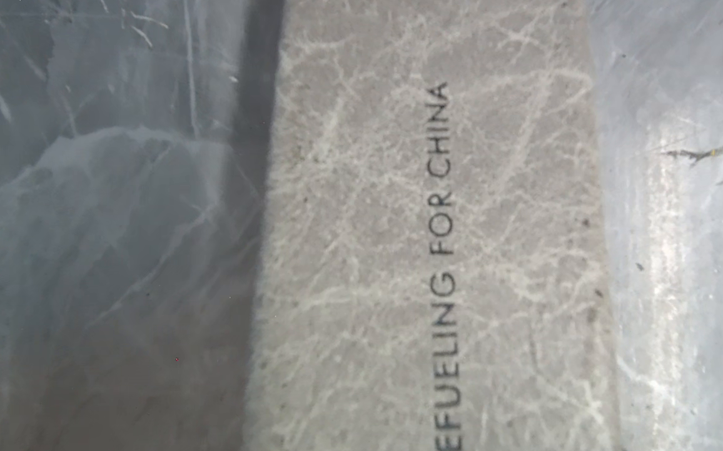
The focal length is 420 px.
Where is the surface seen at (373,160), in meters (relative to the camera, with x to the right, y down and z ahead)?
(0.003, -0.013, 0.087)

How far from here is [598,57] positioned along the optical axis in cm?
11.9

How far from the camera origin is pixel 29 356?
157 mm

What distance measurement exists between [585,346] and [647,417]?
0.237 ft

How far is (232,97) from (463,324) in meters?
0.10

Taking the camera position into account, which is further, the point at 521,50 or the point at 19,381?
the point at 19,381

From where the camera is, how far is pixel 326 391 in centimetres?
7.6

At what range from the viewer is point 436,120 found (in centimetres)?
8.7

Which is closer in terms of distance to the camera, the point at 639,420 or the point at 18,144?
the point at 639,420

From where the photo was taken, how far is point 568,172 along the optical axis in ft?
0.26

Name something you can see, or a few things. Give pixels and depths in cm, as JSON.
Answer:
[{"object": "flat grey eyeglass case", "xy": [434, 208], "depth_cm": 8.2}]

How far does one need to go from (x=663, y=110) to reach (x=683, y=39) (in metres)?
0.02

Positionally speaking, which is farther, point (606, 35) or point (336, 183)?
point (606, 35)

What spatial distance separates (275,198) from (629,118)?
0.11 metres

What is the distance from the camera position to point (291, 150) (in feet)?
0.29

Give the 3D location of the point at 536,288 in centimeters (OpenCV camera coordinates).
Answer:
(3.3, 1.1, 7.6)

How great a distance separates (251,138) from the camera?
5.60 inches

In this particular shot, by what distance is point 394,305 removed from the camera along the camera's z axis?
0.08m
